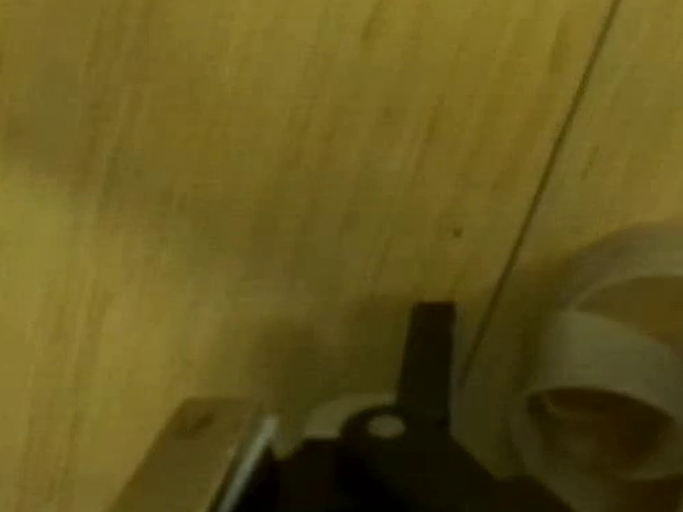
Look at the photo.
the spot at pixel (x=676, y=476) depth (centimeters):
17.0
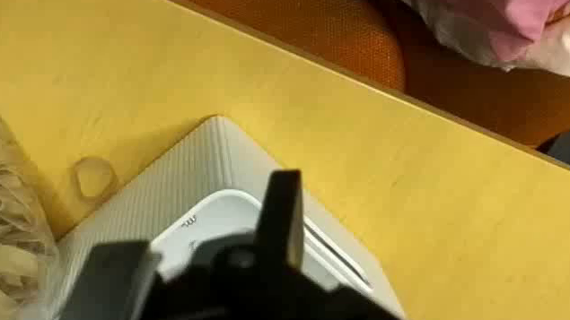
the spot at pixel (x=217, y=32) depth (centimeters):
59.0
